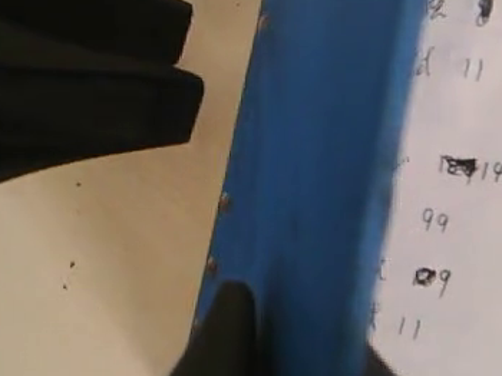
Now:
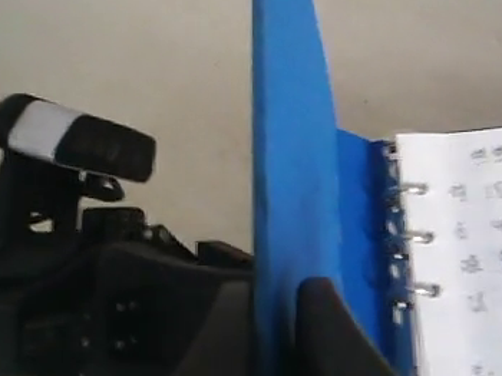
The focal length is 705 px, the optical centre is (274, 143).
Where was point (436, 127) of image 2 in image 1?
out of view
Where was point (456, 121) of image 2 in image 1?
out of view
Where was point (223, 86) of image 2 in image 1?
out of view
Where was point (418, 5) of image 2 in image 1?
out of view
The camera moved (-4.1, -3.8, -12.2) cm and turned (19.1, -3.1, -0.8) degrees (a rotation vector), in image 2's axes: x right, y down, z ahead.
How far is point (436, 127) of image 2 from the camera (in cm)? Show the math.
Same point in image 1: out of view, so can't triangulate
Depth ~ 35.7 cm
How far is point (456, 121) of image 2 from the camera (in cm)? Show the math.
Same point in image 1: out of view, so can't triangulate
Depth ~ 35.1 cm
